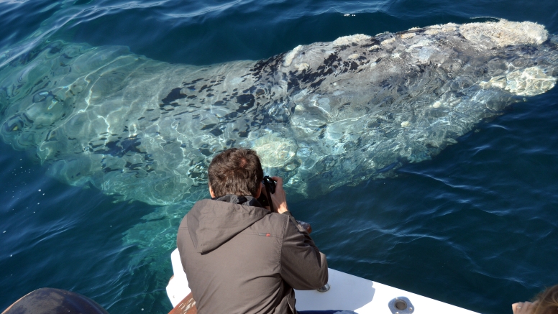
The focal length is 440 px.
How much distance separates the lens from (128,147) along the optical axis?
21.2 ft

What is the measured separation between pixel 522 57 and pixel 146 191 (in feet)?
18.6

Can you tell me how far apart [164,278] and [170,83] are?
10.8 feet

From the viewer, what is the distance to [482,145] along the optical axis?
5965mm

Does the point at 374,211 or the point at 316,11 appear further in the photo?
the point at 316,11

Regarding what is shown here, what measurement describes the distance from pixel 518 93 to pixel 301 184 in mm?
3355

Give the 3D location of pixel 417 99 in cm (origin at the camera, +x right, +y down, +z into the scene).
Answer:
(191, -79, 613)

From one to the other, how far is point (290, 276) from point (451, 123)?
4.09 m

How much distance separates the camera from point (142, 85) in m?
7.27

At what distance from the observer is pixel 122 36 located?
9.41 meters

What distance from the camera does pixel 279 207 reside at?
3.27 metres

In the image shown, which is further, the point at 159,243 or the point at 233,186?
the point at 159,243

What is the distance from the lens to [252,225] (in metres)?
2.74

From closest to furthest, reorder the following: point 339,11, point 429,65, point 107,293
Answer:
point 107,293, point 429,65, point 339,11

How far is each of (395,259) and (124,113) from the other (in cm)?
448

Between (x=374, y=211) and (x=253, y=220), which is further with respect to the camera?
(x=374, y=211)

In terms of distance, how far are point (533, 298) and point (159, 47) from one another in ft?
25.6

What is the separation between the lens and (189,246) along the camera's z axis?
2.92 m

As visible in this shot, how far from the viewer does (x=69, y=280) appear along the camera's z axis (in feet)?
18.2

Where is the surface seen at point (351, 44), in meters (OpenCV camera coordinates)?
(1.11, -1.70, 6.76)

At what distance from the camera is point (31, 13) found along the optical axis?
36.8 feet

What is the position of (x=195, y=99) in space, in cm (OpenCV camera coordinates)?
(-126, -87, 674)

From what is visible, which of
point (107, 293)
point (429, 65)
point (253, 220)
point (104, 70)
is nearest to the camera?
point (253, 220)
